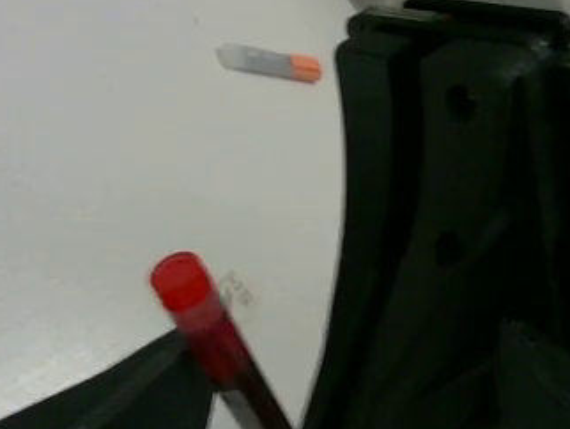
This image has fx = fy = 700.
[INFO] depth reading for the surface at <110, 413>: 9.7 centimeters
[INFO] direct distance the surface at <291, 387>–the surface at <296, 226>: 14.7 centimeters
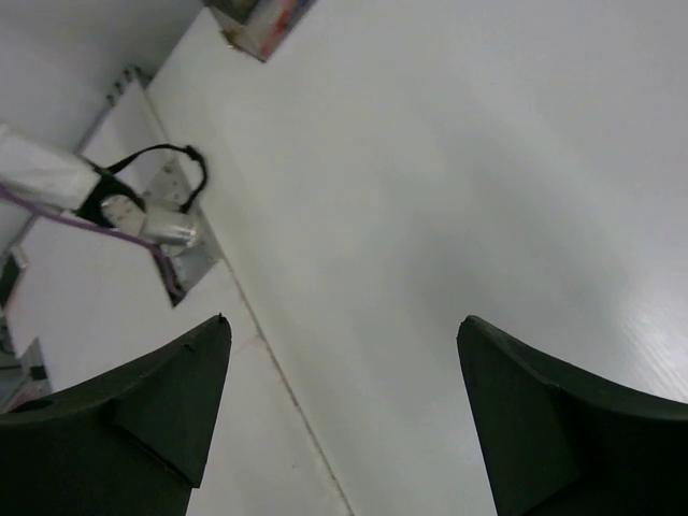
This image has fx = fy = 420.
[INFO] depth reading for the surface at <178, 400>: 10.3 centimeters
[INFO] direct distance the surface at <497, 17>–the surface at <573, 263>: 25.9 centimeters
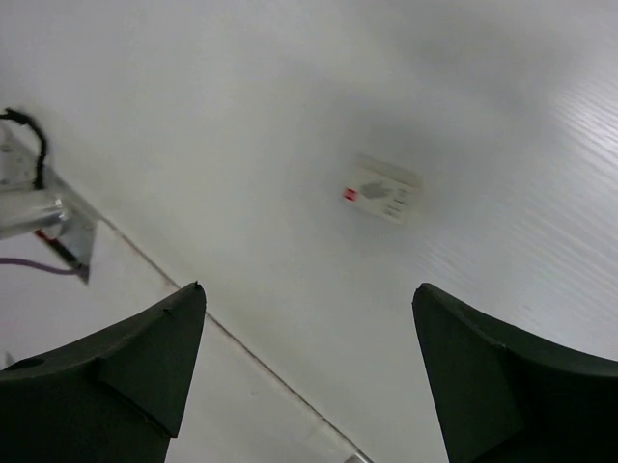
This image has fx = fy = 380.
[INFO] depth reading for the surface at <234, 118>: 33.7 centimeters
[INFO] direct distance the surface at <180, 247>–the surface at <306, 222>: 17.2 centimeters
